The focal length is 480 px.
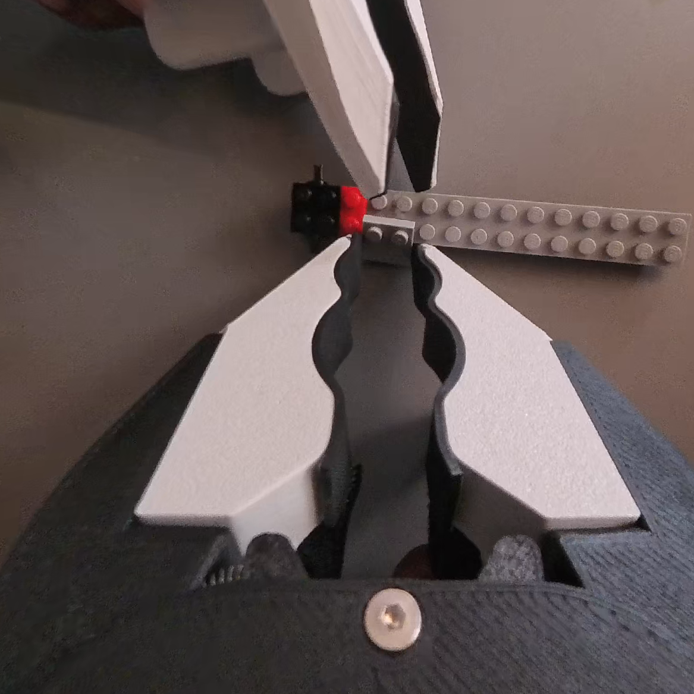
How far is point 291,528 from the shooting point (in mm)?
75

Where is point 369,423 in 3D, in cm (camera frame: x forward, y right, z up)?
(15.2, 0.9, -2.2)

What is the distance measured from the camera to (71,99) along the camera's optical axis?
19.3 cm

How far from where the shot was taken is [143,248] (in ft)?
0.581

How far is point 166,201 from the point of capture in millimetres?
178

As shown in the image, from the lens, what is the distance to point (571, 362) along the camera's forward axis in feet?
0.288

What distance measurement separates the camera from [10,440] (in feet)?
0.583

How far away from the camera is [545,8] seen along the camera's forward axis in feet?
0.506

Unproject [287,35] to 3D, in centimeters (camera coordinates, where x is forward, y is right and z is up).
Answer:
(9.7, -1.2, 6.7)

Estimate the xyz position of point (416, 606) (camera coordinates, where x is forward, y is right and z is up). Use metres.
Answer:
(0.055, 0.008, -0.028)

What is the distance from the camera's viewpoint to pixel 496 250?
5.65 inches

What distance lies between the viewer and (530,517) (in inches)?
2.59
